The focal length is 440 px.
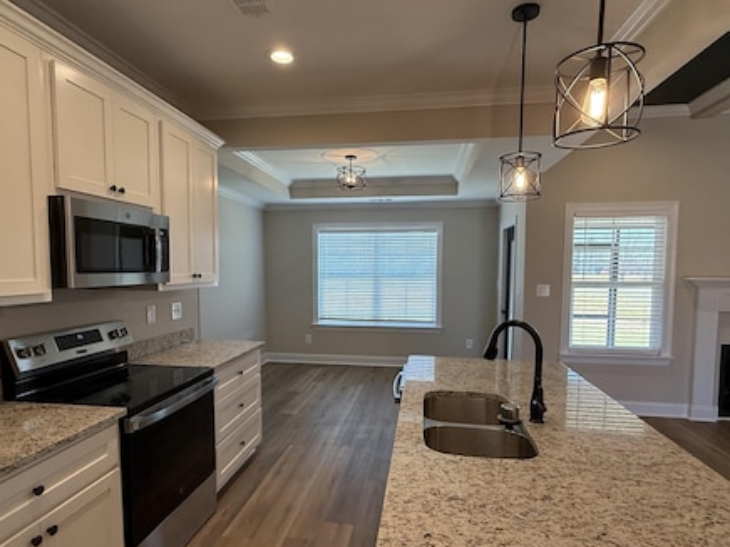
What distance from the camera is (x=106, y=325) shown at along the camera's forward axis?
2475 millimetres

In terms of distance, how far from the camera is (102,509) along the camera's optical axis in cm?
169

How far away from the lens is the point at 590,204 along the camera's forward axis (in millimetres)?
4341

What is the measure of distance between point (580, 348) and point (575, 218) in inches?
50.7

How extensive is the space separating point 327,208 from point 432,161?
2249 mm

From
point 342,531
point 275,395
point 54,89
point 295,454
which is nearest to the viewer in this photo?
point 54,89

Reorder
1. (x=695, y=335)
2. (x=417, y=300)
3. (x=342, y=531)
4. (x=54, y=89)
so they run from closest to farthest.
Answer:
(x=54, y=89) → (x=342, y=531) → (x=695, y=335) → (x=417, y=300)

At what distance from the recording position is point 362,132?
136 inches

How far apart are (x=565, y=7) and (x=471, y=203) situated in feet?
14.3

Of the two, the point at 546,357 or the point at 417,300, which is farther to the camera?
the point at 417,300

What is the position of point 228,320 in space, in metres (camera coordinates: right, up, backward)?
(-1.76, -0.62, -5.61)

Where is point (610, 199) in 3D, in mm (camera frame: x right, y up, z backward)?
(2345, 690, -4323)

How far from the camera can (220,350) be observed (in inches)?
123

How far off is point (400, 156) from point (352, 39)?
2321mm

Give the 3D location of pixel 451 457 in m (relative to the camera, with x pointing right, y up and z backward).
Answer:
(0.27, -0.58, -1.35)

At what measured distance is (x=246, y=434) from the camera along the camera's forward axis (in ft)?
10.5

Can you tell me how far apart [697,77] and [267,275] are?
5609 millimetres

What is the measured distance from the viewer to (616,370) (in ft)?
14.3

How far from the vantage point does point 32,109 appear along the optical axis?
1.77 m

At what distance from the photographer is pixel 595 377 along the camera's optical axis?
14.5 ft

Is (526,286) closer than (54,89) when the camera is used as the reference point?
No

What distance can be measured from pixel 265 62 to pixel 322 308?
4.59 metres

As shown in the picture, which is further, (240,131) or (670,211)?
(670,211)
